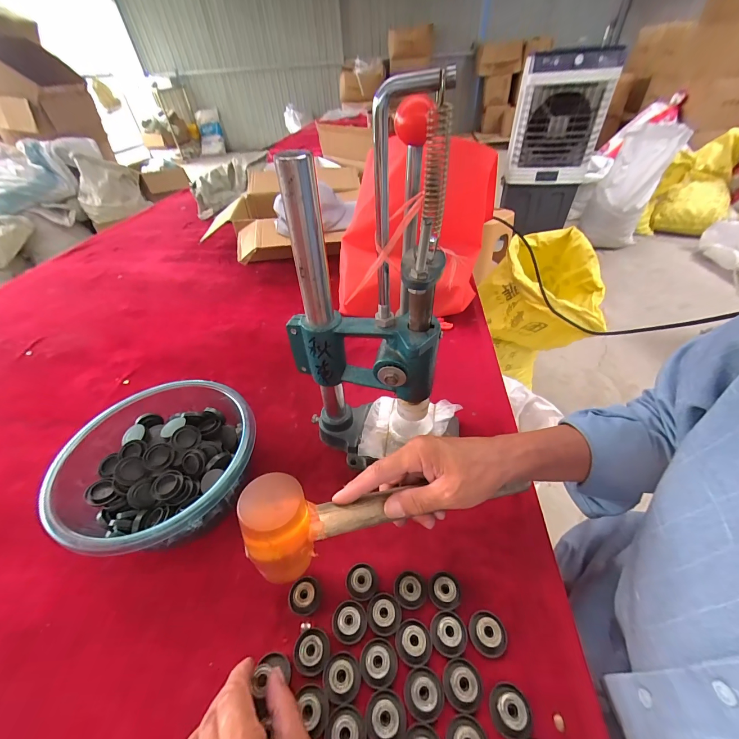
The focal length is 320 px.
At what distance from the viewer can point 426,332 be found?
306 mm

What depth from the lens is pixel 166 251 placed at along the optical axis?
102.7cm

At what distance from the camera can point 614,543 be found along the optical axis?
41.8 centimetres

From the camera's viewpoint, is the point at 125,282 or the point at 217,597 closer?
the point at 217,597

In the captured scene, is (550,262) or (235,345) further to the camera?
(550,262)

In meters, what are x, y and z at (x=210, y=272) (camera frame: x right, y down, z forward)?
(-0.447, -0.272, 0.891)

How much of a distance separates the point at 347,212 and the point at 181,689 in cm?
93.5

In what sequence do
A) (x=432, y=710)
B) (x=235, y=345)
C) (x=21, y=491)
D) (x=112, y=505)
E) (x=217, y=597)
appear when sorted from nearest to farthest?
1. (x=432, y=710)
2. (x=217, y=597)
3. (x=112, y=505)
4. (x=21, y=491)
5. (x=235, y=345)

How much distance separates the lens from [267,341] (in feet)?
2.122

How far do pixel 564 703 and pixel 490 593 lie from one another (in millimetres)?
88

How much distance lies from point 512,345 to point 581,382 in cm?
62.3

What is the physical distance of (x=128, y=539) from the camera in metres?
0.294

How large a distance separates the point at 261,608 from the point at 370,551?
12.4cm

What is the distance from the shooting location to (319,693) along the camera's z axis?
0.895 feet

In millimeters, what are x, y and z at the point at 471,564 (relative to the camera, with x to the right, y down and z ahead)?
(111, 213, 347)

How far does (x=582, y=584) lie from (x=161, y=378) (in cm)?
71.3

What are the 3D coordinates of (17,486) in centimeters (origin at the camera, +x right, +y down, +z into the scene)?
(-48.7, 16.1, 43.9)

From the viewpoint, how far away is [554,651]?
0.291 meters

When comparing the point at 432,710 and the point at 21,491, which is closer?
the point at 432,710

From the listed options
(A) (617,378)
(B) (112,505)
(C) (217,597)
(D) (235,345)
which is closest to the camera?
(C) (217,597)

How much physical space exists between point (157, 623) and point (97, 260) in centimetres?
110.9

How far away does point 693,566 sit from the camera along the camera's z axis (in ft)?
0.742

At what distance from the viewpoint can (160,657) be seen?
0.300m
